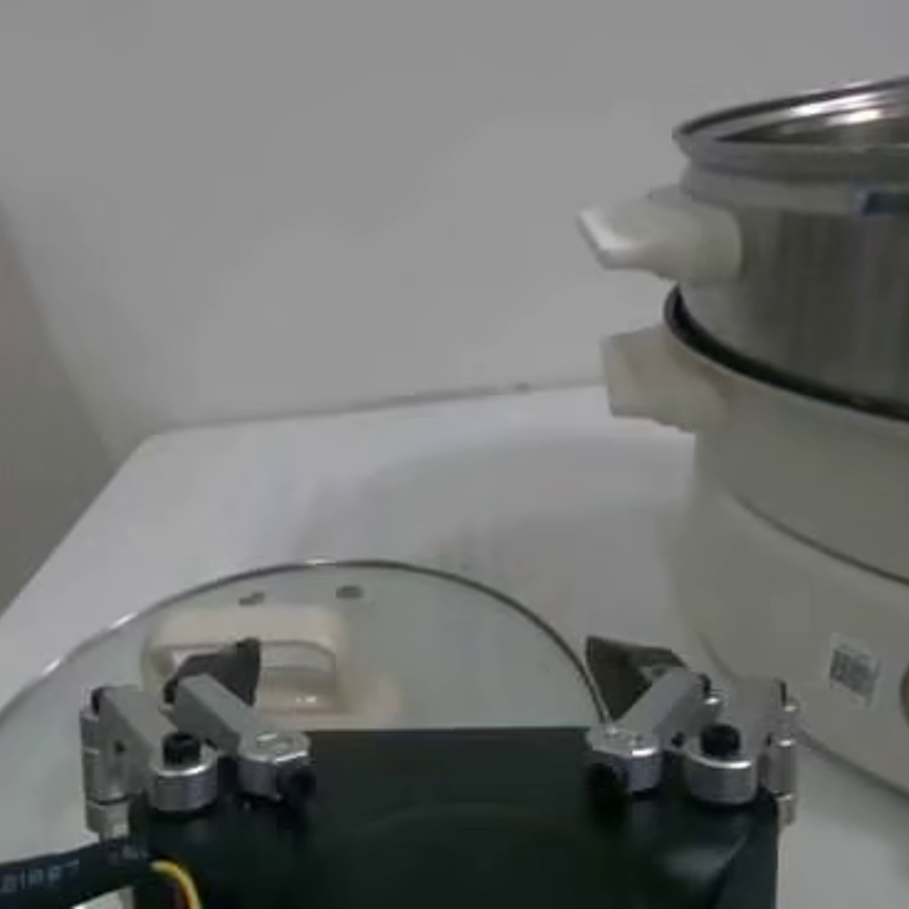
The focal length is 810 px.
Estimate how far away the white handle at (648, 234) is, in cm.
28.6
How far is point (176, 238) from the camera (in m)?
0.645
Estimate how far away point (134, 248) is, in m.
0.649
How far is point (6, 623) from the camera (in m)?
0.465
